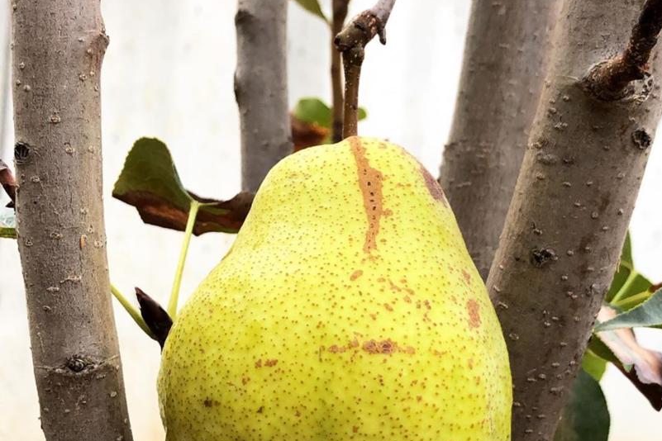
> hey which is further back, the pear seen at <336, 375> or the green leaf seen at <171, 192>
the green leaf
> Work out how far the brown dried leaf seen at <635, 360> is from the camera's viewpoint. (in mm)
348 millimeters
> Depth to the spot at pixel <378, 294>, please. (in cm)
27.7 centimeters
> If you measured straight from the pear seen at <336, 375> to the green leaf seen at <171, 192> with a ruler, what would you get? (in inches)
6.1 inches
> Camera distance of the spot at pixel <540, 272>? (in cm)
33.1 centimeters
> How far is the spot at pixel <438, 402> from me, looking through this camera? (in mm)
274 millimeters
